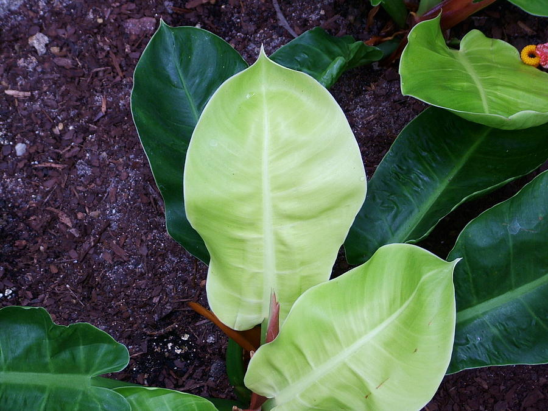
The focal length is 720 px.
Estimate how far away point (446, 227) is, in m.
0.806
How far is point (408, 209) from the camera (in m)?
0.699
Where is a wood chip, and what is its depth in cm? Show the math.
Pixel: (50, 165)
Opposite edges: (33, 164), (66, 166)
Size in the image = √((66 - 33)² + (166 - 164)²) = 33 px
True size ≈ 3.6 cm
Depth = focal length × true size / size in the image = 720 × 3.6 / 33 = 78.5 cm
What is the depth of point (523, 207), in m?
0.639
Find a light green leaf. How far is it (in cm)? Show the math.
Pixel: (271, 189)
Opposite edges: (257, 323), (281, 67)
Size in the image = √((281 - 257)² + (323 - 67)²) = 257 px
True size ≈ 20.8 cm
Depth = focal length × true size / size in the image = 720 × 20.8 / 257 = 58.3 cm
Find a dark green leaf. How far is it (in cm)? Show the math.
Pixel: (177, 109)
Opposite edges: (170, 234), (182, 27)
Size in the image = √((182 - 170)² + (234 - 27)²) = 207 px
True size ≈ 19.2 cm
Depth = focal length × true size / size in the image = 720 × 19.2 / 207 = 66.8 cm
